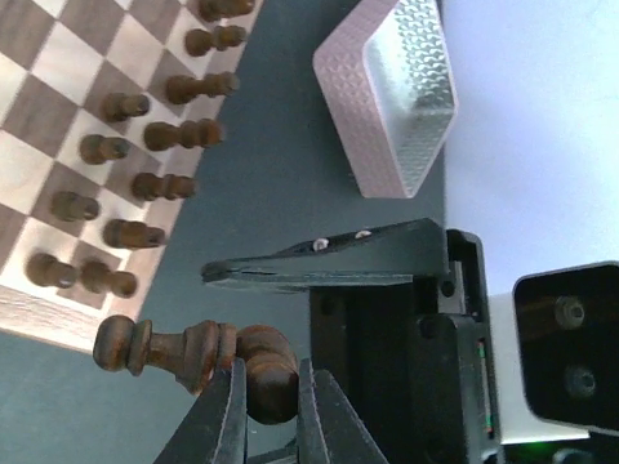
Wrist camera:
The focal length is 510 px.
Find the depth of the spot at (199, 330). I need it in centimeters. It's roughly 10.6 centimeters from the lens.
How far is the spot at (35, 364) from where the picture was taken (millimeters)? It's about 267 millimeters away.
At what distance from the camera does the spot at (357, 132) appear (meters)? Looks like 0.483 meters.
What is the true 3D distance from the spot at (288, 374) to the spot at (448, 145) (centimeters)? That's roughly 73.4 centimeters.
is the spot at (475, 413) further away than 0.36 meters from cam no
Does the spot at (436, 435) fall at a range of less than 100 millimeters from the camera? no
